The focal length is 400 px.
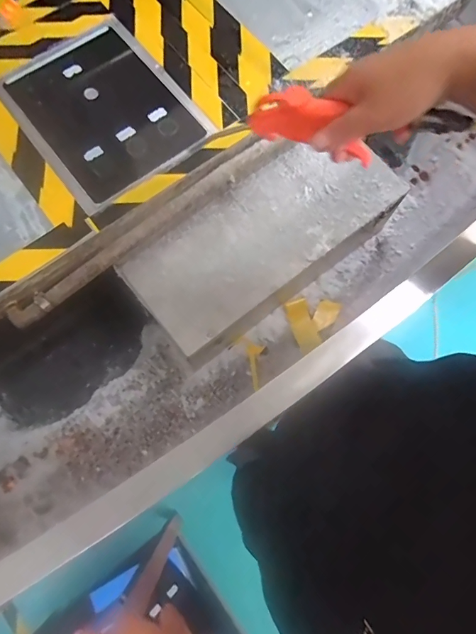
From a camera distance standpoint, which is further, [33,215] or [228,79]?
[228,79]

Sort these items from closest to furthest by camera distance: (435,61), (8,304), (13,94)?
(435,61), (8,304), (13,94)

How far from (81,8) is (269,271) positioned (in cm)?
55.9

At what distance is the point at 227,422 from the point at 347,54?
64.6 centimetres

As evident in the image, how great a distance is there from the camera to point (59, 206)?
1.892 ft

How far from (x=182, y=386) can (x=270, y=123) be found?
18.45 inches

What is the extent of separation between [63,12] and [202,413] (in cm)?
73.1

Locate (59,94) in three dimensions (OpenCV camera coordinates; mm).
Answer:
(-283, -354, 625)

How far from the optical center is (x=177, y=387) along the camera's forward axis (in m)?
0.705

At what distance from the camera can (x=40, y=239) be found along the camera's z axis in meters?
0.565

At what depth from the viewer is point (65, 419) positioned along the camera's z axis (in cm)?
68.0

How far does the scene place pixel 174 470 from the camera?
1.192 feet

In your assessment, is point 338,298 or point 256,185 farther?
point 338,298

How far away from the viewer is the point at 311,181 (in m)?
0.667

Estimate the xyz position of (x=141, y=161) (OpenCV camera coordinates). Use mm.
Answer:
(-148, -239, 605)

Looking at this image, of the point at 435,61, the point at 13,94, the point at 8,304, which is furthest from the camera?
the point at 13,94

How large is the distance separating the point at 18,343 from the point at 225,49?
2.076 feet

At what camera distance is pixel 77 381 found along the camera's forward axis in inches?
28.39

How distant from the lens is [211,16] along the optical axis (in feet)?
2.235

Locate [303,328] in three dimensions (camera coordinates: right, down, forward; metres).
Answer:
(0.120, 0.022, 0.738)

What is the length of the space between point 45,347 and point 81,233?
0.275 metres

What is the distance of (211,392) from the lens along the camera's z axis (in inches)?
27.81

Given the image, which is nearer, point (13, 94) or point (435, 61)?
point (435, 61)
